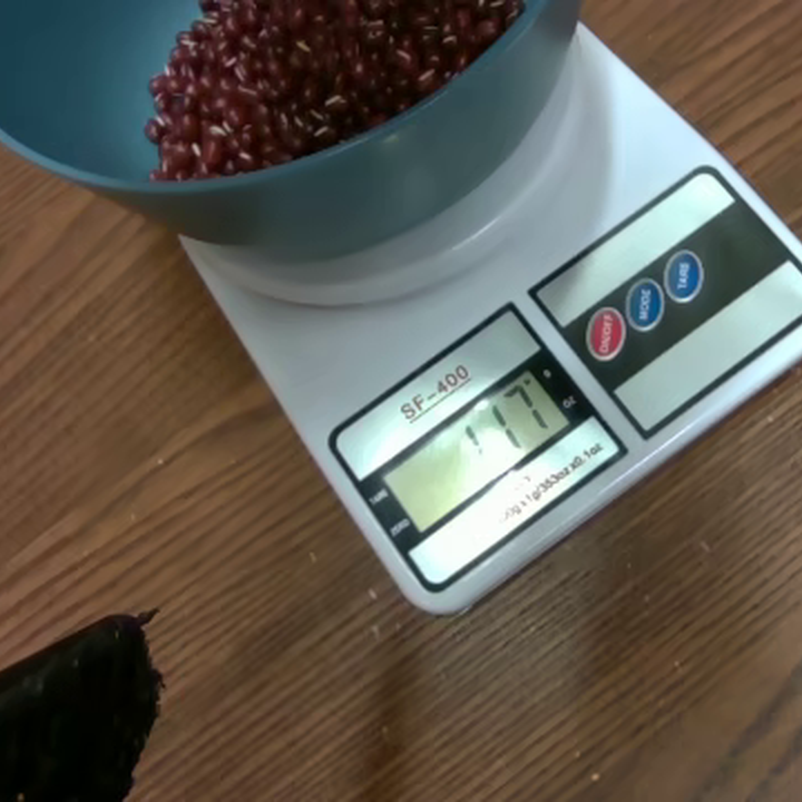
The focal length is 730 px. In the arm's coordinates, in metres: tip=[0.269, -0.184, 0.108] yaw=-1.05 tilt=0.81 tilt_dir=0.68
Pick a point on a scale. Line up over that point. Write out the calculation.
Scale: pixel (729, 335)
Going straight down, the gripper lands at: (569, 660)
Error right in the picture ≈ 0.048 m
Error up in the picture ≈ 0.088 m
Picture right, in the arm's axes = (cos(yaw), sin(yaw)) = (cos(-1.05), sin(-1.05)) = (0.498, -0.867)
Picture up, in the arm's axes = (-sin(yaw), cos(yaw)) = (0.867, 0.498)
Move = error right * picture right + error up * picture up = 0.048 * (0.498, -0.867) + 0.088 * (0.867, 0.498) = (0.100, 0.002) m
Target = tip + move = (0.269, -0.184) + (0.100, 0.002) = (0.369, -0.182) m
Distance to move = sqrt(0.100^2 + 0.002^2) = 0.100 m
Lined up to begin with (within 0.02 m)? 0.100 >= 0.02, so no
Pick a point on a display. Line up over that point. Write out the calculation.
Display: pixel (473, 448)
Going straight down, the gripper lands at: (569, 660)
Error right in the picture ≈ -0.025 m
Error up in the picture ≈ 0.056 m
Picture right, in the arm's axes = (cos(yaw), sin(yaw)) = (cos(-1.05), sin(-1.05)) = (0.498, -0.867)
Picture up, in the arm's axes = (-sin(yaw), cos(yaw)) = (0.867, 0.498)
Move = error right * picture right + error up * picture up = -0.025 * (0.498, -0.867) + 0.056 * (0.867, 0.498) = (0.036, 0.050) m
Target = tip + move = (0.269, -0.184) + (0.036, 0.050) = (0.305, -0.134) m
Distance to move = sqrt(0.036^2 + 0.050^2) = 0.062 m
Lined up to begin with (within 0.02 m)? 0.062 >= 0.02, so no
